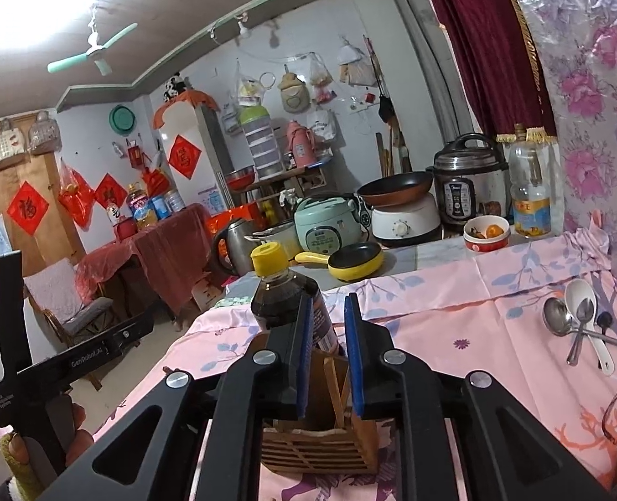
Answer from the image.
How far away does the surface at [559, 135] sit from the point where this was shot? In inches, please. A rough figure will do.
about 14 inches
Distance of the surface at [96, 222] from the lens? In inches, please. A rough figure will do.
about 82 inches
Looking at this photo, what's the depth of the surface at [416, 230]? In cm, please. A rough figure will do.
about 78 centimetres
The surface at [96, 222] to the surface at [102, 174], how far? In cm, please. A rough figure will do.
about 49 centimetres
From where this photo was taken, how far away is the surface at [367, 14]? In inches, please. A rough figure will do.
about 62 inches
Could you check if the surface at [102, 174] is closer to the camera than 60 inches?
no
